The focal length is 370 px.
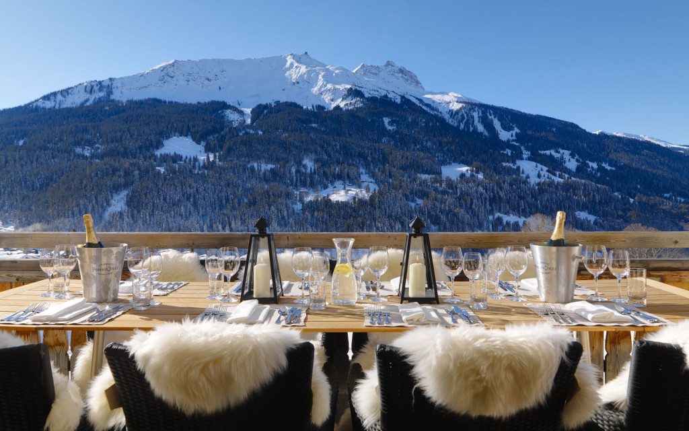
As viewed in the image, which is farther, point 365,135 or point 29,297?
point 365,135

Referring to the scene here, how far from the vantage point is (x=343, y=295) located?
4.84 feet

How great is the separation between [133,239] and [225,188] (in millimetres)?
3496

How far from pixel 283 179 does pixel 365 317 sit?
17.0 ft

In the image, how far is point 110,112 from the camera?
25.8ft

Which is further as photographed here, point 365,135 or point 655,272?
point 365,135

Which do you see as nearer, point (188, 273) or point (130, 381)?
point (130, 381)

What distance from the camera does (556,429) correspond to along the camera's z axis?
846 millimetres

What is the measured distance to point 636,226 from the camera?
18.4ft

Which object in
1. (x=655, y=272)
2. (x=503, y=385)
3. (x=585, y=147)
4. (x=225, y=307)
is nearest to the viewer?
(x=503, y=385)

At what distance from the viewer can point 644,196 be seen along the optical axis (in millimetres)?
5965

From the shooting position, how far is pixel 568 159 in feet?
22.1

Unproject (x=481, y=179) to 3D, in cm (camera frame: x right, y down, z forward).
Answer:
(223, -59, 602)

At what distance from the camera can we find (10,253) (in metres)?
2.66

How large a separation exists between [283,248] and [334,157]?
4.34 m

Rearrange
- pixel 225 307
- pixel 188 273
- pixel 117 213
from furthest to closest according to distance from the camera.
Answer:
pixel 117 213 → pixel 188 273 → pixel 225 307

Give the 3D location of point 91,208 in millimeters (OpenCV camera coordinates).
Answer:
(-4194, -117, 6141)

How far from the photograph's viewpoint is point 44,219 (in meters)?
6.16

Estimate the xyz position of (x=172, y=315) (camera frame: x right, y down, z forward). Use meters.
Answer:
(-0.61, 0.36, 1.32)

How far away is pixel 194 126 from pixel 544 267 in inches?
283

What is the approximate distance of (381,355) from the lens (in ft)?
2.70

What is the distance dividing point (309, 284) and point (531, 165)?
20.7ft

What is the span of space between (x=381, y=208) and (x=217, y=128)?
3.86 m
